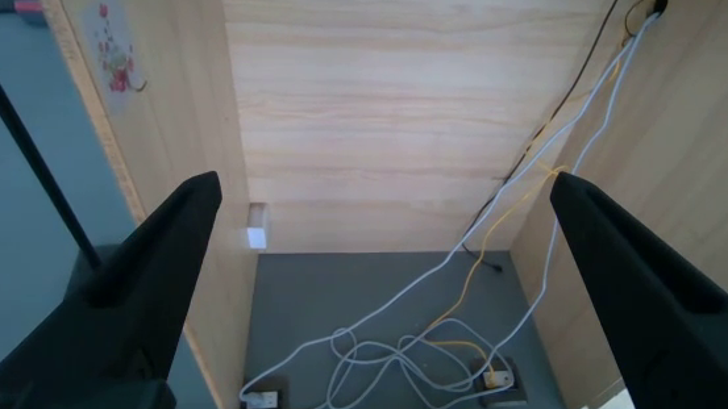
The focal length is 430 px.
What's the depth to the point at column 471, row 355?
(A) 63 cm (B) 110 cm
B
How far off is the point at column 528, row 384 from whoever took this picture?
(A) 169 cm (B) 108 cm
B
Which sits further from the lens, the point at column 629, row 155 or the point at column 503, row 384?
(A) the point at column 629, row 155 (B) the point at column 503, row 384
B
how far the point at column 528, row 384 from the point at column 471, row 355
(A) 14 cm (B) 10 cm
A
